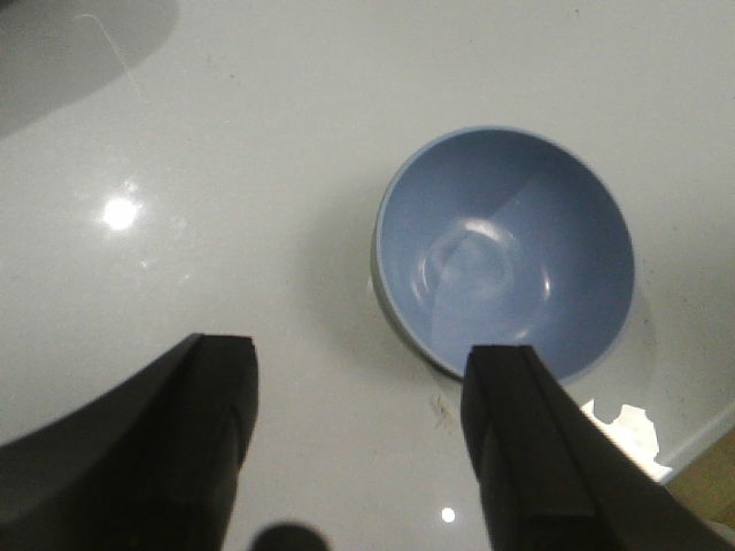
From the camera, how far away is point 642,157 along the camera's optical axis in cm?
36.8

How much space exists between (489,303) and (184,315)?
0.587ft

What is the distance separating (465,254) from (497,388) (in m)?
0.240

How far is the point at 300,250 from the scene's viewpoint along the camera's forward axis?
1.132ft

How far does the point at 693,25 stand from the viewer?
0.397 meters

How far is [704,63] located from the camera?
38.9cm

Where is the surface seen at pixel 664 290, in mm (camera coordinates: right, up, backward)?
(178, -25, -342)

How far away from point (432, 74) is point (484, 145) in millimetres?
103

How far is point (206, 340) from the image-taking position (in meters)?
0.111

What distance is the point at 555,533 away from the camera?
0.074 m

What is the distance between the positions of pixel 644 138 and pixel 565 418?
1.097ft

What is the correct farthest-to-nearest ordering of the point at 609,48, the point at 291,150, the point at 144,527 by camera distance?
the point at 609,48 > the point at 291,150 > the point at 144,527

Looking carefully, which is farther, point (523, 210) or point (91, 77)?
point (91, 77)

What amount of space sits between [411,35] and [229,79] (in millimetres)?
129

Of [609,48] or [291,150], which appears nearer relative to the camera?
[291,150]

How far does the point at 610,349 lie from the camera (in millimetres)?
264

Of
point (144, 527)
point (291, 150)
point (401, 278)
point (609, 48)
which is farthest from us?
point (609, 48)

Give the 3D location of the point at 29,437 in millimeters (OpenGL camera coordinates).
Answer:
(-46, -25, -77)

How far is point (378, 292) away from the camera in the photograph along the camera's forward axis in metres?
0.282

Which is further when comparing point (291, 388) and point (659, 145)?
point (659, 145)

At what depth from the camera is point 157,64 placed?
0.381 m

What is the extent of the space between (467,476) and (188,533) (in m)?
0.257

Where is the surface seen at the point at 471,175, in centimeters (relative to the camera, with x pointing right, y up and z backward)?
(5.8, 4.2, -31.8)
